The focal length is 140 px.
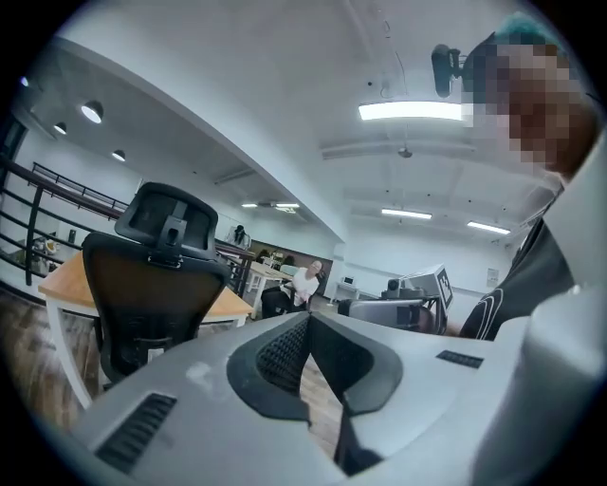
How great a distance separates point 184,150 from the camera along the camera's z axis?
3.19m

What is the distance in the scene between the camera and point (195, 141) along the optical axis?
9.784ft

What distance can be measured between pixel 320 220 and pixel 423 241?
3.36 m

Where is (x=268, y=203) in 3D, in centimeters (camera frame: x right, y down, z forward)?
(-138.9, -149.6, 532.3)

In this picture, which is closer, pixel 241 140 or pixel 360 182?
pixel 241 140

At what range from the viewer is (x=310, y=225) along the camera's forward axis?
214.93 inches

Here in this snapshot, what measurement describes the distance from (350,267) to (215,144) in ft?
18.43

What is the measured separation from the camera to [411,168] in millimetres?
2419

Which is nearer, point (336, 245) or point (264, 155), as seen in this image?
point (264, 155)

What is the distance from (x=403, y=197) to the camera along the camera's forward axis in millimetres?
3331

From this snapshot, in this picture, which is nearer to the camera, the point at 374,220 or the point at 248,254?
the point at 248,254

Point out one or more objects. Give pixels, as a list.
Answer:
- chair (151, 285)

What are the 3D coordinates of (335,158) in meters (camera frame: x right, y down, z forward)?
(0.679, -1.871, 2.909)

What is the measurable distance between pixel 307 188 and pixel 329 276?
3.20 metres

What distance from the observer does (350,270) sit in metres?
4.66

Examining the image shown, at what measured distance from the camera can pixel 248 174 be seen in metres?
4.21

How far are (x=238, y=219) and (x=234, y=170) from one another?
247.1cm

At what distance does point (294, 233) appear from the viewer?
568.1 centimetres
